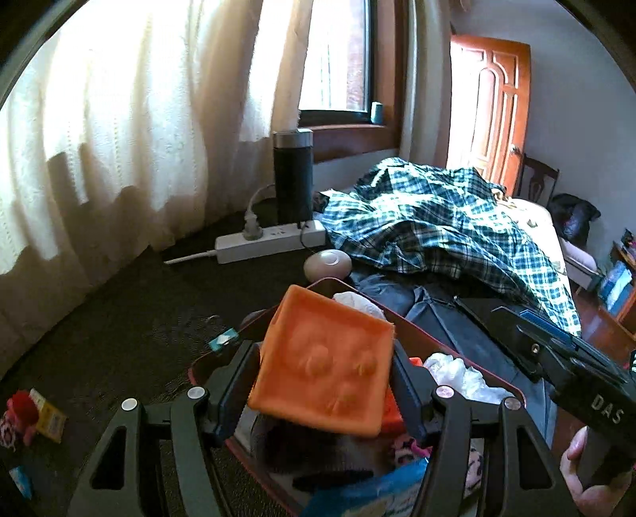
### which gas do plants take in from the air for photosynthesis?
plants take in carbon dioxide for photosynthesis.

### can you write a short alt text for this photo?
a black gripper with an orange block between its jaws over a cluttered bin, in a room with curtains and a bed.

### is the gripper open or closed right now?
it's partly open, with its two jaws spread apart.

### Distance, the dark carpet seen at <119, 318> to the orange cube seen at <323, 364>? Answer in centimetres.
34.5

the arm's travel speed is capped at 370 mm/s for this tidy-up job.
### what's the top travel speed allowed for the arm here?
the arm's travel speed is capped at 370 mm/s.

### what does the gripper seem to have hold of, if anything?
it seems to be holding a soft-looking orange block with raised bumps on it.

### Report the depth value at the spot at <301, 377>. Answer in centimetres.
8.8

